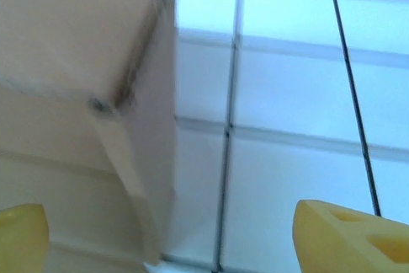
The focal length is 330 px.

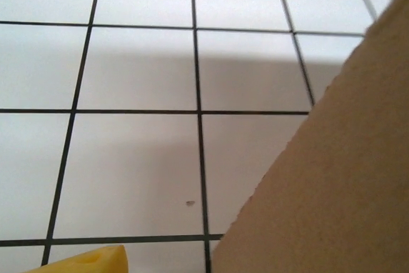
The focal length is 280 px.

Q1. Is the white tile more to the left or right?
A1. left

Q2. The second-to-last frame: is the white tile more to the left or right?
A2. right

